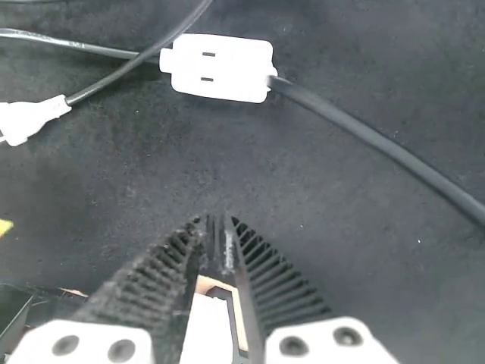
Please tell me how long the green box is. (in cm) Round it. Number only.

Not found

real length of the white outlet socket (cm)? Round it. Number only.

6

